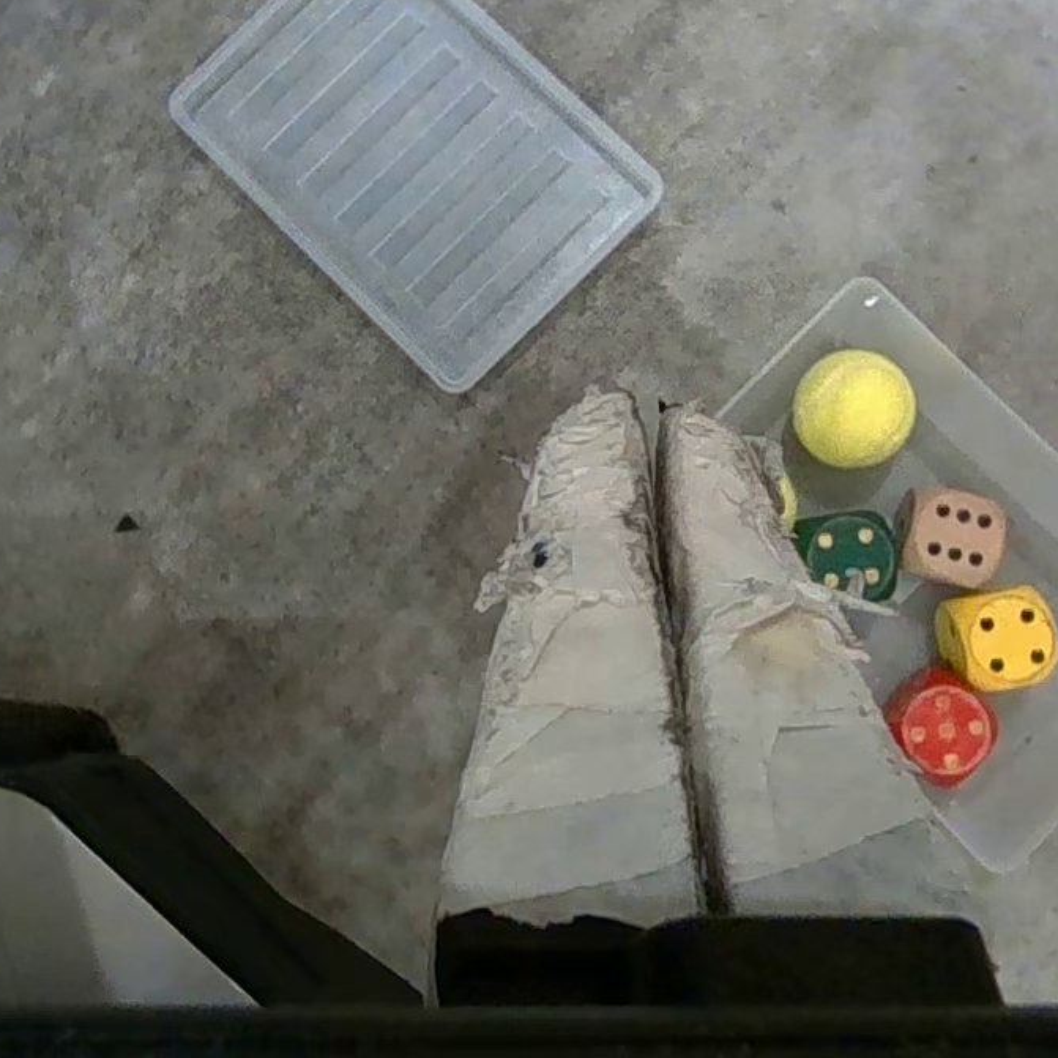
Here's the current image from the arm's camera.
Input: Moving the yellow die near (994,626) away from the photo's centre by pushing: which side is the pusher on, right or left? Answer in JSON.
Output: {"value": "left"}
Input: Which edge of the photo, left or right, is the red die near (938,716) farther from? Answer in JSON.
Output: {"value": "left"}
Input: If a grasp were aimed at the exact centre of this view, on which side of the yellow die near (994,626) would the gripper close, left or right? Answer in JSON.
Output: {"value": "left"}
